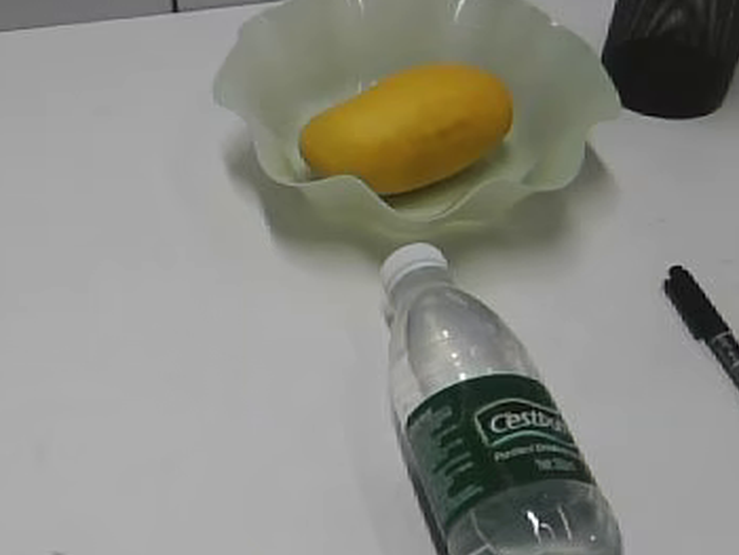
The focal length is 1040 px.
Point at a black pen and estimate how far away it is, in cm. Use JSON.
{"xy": [702, 315], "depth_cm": 49.6}
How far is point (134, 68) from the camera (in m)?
0.656
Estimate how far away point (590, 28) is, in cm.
69.8
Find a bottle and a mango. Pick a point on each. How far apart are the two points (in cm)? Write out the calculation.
Bottle: at (514, 499), depth ≈ 37.0 cm
Mango: at (429, 119), depth ≈ 53.7 cm
Offset across the image ≈ 17.4 cm
Depth offset = 53.7 − 37.0 = 16.7 cm
Straight-line distance = √(offset across the image² + depth offset²) = √(17.4² + 16.7²) = 24.1 cm
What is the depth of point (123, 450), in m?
0.444
